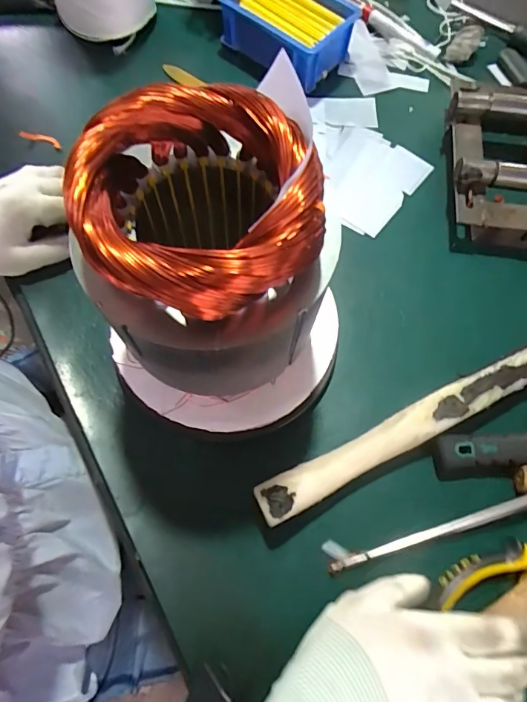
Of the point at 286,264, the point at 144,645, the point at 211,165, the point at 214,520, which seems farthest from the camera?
the point at 144,645

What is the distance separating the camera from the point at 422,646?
0.259 metres

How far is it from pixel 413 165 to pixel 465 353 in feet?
0.710

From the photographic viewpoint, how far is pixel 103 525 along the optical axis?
394 millimetres

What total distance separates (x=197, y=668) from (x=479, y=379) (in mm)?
300

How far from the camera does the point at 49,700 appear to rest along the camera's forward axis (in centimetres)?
35.8

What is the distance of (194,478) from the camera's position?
34.6cm

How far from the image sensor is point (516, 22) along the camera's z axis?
54.3 cm

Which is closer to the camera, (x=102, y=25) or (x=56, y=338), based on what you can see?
(x=56, y=338)

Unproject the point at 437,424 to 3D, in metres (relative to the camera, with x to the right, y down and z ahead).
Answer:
(0.138, 0.058, 0.343)

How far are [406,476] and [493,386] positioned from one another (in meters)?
0.103

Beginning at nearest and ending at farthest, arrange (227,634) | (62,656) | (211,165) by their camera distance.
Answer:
(211,165) < (227,634) < (62,656)

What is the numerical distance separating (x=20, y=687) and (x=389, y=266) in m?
0.495

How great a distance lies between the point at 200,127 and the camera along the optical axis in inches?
9.67

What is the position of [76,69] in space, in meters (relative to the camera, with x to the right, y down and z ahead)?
(-0.223, -0.336, 0.516)

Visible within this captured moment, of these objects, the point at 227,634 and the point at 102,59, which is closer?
the point at 227,634

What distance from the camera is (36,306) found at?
1.303 ft

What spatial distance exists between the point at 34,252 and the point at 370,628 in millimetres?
397

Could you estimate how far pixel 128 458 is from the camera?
13.87 inches

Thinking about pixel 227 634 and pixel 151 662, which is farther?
pixel 151 662

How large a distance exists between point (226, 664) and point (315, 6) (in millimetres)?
644

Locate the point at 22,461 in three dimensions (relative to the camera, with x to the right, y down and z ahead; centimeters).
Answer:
(-19.8, 9.1, 35.6)

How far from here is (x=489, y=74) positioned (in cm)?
54.7
